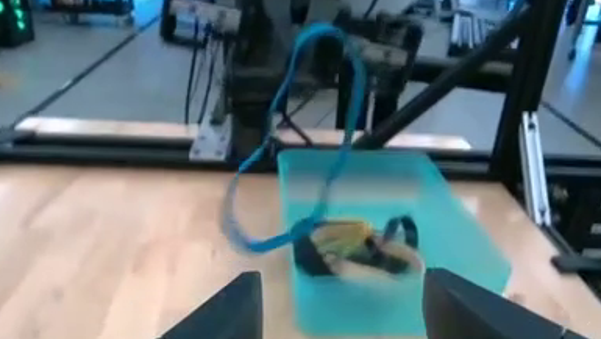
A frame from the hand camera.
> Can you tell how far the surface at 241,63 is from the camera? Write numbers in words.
thirty-five centimetres
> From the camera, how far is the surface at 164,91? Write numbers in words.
three hundred sixty-five centimetres
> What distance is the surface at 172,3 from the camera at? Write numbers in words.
thirty-five centimetres
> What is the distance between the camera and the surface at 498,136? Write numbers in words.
seventy centimetres
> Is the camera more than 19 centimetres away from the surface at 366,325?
yes
